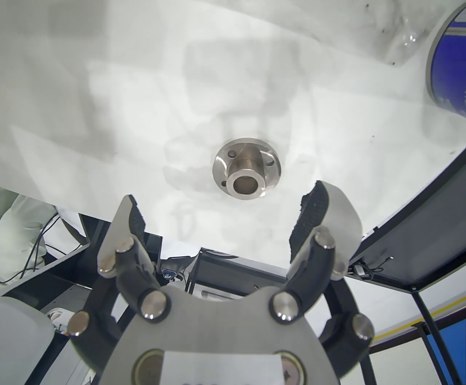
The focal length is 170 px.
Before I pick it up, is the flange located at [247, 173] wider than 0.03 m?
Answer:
yes
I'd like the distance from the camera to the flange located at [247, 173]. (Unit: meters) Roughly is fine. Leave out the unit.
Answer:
0.13
